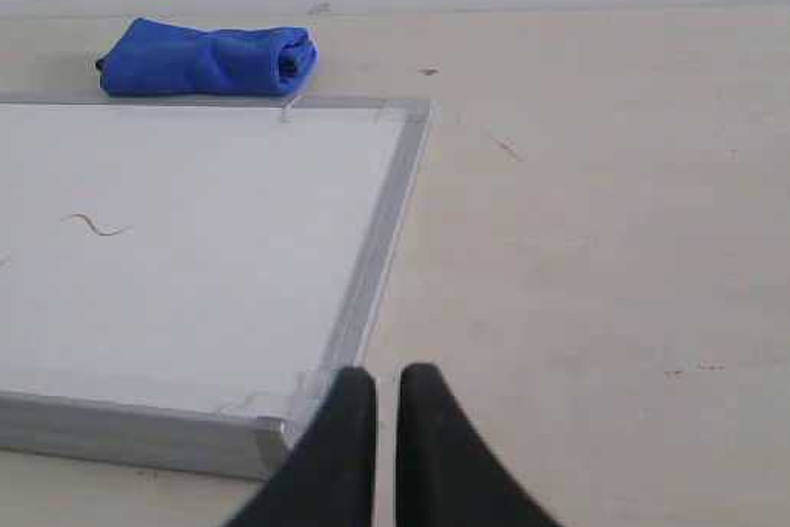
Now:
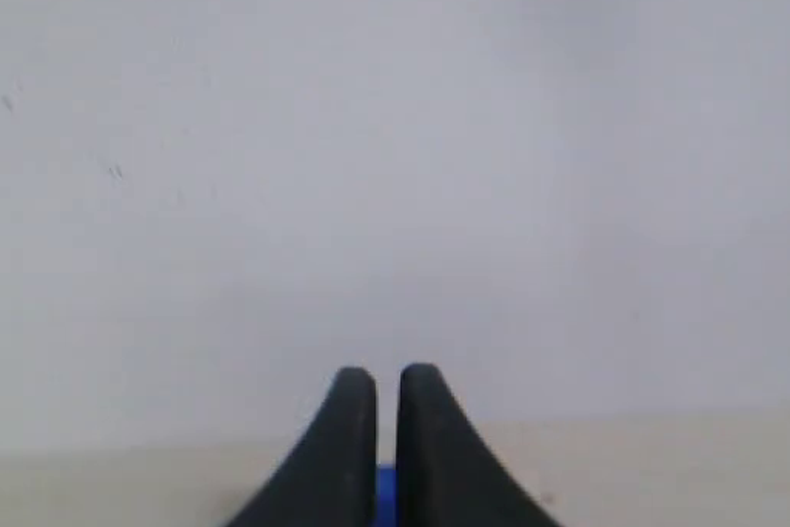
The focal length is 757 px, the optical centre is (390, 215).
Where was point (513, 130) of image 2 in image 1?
out of view
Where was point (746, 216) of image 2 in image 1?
out of view
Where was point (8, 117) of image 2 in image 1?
out of view
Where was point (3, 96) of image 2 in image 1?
out of view
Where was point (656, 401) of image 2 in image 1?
out of view
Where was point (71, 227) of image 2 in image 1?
out of view
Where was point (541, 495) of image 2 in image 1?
[412, 80]
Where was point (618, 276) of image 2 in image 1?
out of view
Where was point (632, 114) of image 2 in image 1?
out of view
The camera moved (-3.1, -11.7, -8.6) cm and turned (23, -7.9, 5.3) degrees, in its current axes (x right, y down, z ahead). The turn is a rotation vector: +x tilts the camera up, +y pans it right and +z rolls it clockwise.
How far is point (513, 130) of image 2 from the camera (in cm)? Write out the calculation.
Match in image 1: out of view, so can't triangulate
Estimated depth ≈ 66.6 cm
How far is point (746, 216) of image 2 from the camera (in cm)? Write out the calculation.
Match in image 1: out of view, so can't triangulate
Estimated depth ≈ 65.3 cm
